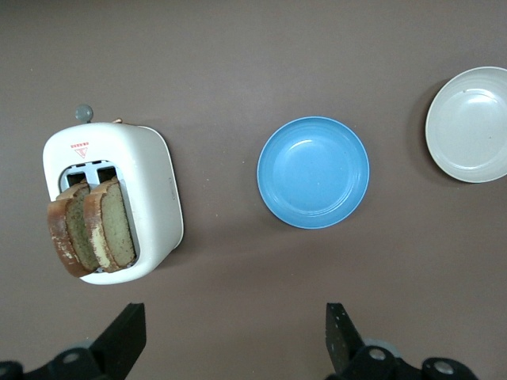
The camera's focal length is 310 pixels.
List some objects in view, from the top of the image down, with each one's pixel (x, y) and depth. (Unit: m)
white plate: [466, 129], 0.548 m
white toaster: [139, 157], 0.418 m
blue plate: [313, 172], 0.560 m
bread slice: [66, 222], 0.344 m
bread slice: [106, 222], 0.353 m

